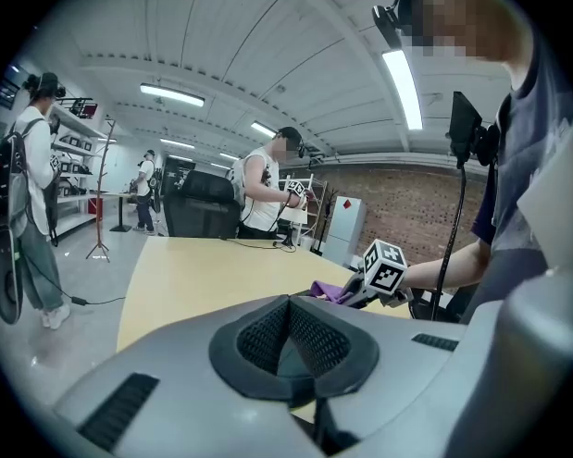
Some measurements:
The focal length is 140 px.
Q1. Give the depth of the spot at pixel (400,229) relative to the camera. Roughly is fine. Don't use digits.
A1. Two thousand three hundred thirty-two millimetres

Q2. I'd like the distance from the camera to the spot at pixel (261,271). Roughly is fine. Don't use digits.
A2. Five hundred eighty-seven millimetres

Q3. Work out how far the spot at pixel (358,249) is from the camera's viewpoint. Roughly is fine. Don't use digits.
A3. Two thousand nine hundred sixty-seven millimetres

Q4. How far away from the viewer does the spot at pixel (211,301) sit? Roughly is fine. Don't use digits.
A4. Three hundred thirty-five millimetres

